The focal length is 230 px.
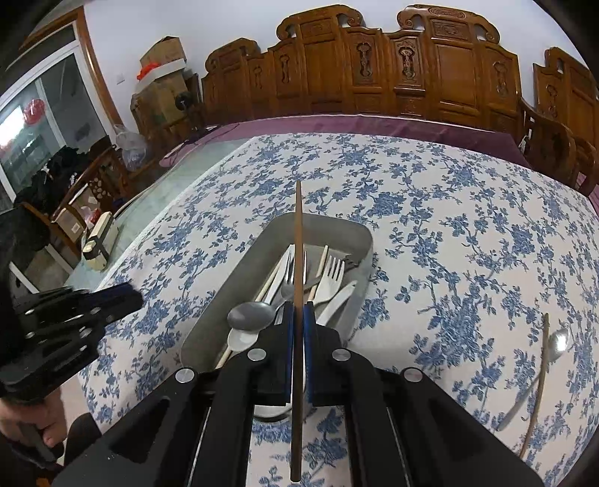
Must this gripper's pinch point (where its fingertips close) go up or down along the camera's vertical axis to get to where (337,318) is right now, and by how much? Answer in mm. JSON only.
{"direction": "down", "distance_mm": 26}

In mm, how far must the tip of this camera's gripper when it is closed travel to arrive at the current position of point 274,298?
133

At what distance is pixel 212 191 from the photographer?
1.596ft

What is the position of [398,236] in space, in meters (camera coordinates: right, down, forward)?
(0.130, -0.021, 0.279)

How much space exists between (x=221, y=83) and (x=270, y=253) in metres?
1.70

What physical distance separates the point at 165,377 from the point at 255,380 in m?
0.23

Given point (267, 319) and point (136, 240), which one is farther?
point (136, 240)

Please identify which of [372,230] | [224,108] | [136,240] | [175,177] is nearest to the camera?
[372,230]

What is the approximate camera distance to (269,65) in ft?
3.51

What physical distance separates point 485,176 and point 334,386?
0.48 metres

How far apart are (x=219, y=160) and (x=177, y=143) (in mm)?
1196

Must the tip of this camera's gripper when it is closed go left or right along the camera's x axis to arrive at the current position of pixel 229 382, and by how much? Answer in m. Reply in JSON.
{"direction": "left", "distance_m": 0.023}

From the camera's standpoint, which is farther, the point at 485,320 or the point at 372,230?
the point at 372,230

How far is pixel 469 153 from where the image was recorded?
38.3 centimetres

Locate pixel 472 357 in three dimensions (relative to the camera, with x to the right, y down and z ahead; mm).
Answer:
(168, 101, 158)

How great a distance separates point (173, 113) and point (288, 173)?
5.175 feet

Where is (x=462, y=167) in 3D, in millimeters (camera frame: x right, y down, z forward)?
(330, -172, 352)

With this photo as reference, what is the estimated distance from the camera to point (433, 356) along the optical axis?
174mm

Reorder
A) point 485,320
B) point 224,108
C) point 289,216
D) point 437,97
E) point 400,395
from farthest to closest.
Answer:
point 224,108 → point 437,97 → point 289,216 → point 485,320 → point 400,395

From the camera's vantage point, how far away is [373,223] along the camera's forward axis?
30.6 centimetres

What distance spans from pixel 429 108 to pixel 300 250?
1.12 m

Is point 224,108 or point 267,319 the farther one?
point 224,108

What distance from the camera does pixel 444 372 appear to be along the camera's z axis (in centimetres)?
15.9

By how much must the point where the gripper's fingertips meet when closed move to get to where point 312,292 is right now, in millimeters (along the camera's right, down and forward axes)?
(13, 6, 113)

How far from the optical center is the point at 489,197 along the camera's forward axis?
0.28 metres

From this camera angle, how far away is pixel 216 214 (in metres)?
0.41

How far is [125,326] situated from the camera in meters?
0.28
